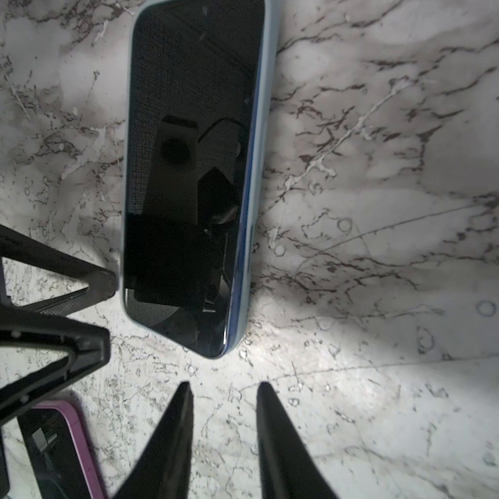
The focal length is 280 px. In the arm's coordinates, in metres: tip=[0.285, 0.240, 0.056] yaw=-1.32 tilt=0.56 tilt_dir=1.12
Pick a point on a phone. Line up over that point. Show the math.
Phone: pixel (184, 129)
Where the gripper would land: (263, 341)
Offset right in the image ≈ -0.037 m
Offset up in the image ≈ 0.094 m
Image right, in the arm's axes = (cos(yaw), sin(yaw)) = (cos(-1.32), sin(-1.32)) = (0.248, -0.969)
Image up, in the arm's axes = (-sin(yaw), cos(yaw)) = (0.969, 0.248)
Move = offset right × image right + offset up × image up = -0.037 × (0.248, -0.969) + 0.094 × (0.969, 0.248) = (0.082, 0.059) m
Target = tip + move = (0.285, 0.240) + (0.082, 0.059) = (0.367, 0.299) m
Distance to move = √(0.082² + 0.059²) = 0.101 m
Lined up to begin with (within 0.02 m)? 0.101 ≥ 0.02, so no
